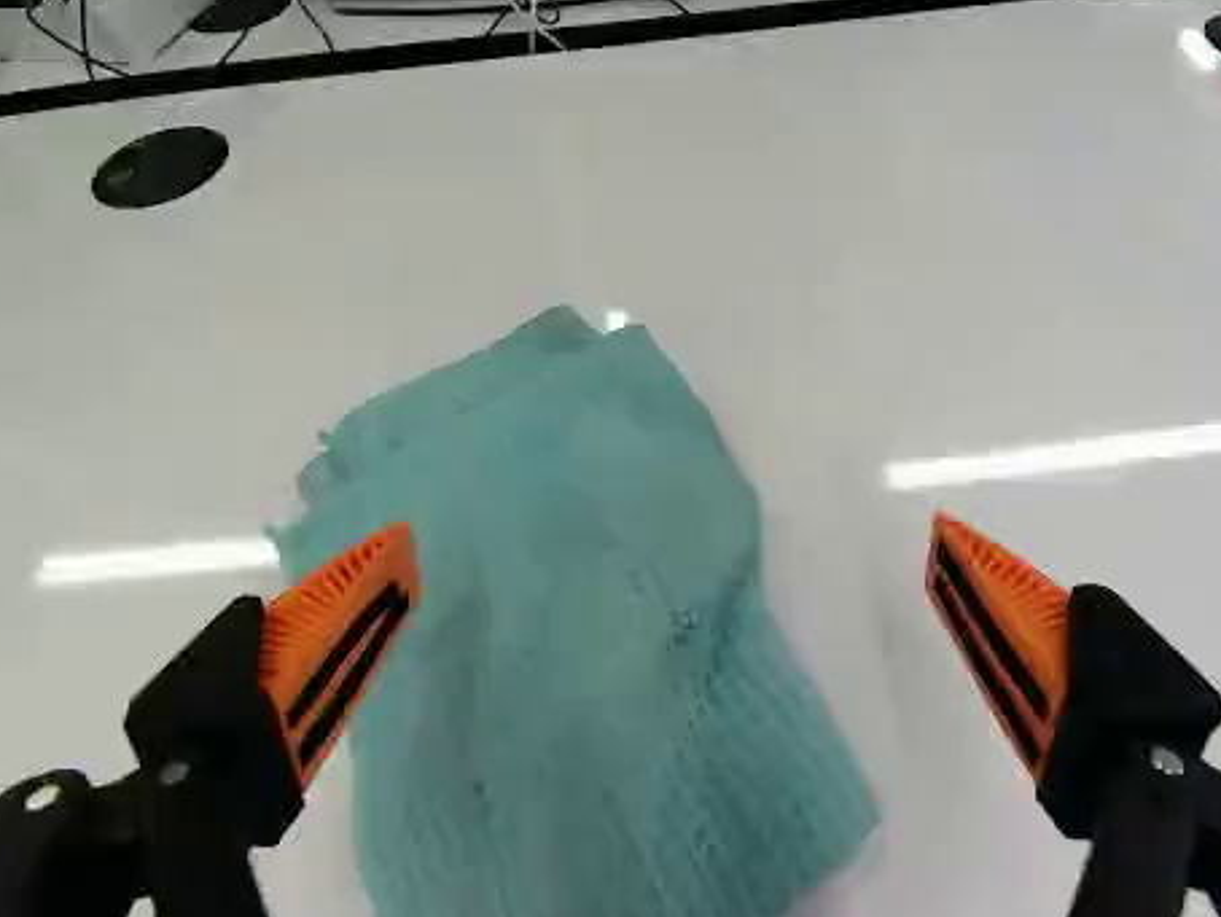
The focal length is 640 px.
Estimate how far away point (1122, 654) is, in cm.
11.5
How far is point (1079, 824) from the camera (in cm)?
11.4
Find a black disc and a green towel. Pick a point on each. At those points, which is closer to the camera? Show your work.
Black disc: at (157, 168), depth ≈ 44.0 cm
Green towel: at (611, 781), depth ≈ 20.5 cm
Depths: 20.5 < 44.0
Closer: green towel
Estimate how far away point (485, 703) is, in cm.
21.6
